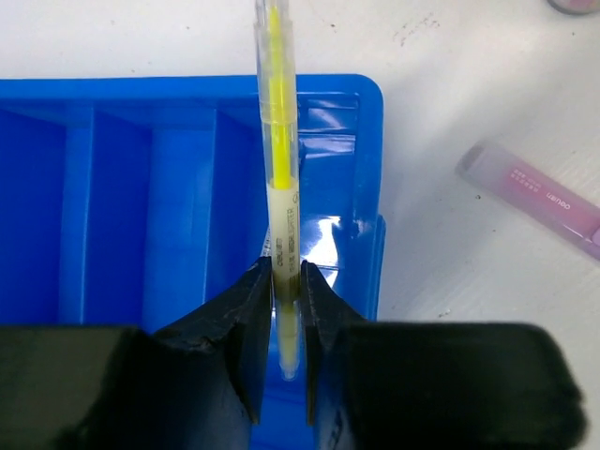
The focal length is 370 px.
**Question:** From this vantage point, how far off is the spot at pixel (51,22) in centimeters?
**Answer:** 30.4

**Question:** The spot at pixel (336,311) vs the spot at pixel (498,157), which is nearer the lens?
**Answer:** spot at pixel (336,311)

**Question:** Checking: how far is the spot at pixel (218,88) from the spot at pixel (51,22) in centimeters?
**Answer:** 23.4

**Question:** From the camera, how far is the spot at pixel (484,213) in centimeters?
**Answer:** 22.5

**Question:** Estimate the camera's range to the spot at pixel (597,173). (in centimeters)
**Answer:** 20.9

